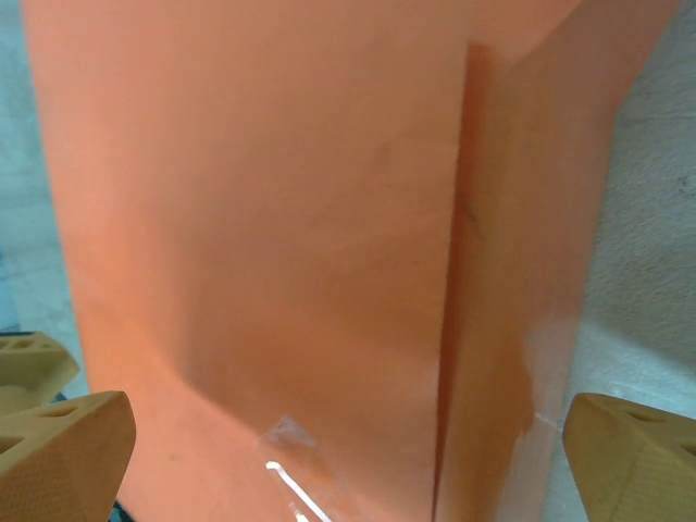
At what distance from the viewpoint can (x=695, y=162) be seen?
0.09 metres

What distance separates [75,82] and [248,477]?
4.23 inches

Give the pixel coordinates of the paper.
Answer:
[261,218]

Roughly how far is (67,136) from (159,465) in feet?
0.34

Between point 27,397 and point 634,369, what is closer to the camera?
point 634,369

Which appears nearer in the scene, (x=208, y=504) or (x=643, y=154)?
(x=643, y=154)

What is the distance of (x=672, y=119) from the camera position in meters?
0.09

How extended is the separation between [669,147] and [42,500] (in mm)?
138

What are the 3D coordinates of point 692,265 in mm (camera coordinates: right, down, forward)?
(77, 2, 95)

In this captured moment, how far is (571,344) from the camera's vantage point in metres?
0.11

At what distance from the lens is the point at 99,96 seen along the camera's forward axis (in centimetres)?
10.2

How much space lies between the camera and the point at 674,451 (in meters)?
0.07

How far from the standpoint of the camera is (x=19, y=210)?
0.44m

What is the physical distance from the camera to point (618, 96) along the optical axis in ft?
0.30

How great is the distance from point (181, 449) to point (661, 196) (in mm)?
139

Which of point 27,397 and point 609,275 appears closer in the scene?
point 609,275

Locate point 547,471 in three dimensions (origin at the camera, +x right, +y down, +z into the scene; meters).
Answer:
(0.060, 0.063, 0.126)

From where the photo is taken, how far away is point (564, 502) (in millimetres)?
127
